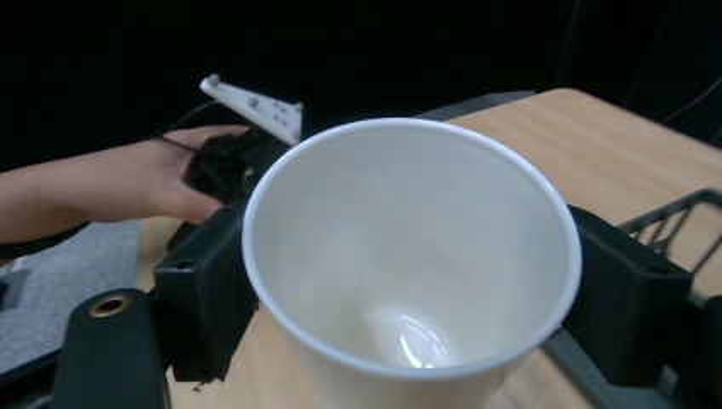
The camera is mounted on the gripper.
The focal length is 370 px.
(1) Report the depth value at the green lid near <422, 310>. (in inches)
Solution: This photo doesn't show any green lid.
(2) From the camera, how far is point <329, 62>? (in inches)
Solution: 36.8 in or so.
(3) Relative to the camera, is point <108, 210> farther off than the white paper cup near <409, 275>?
Solution: yes
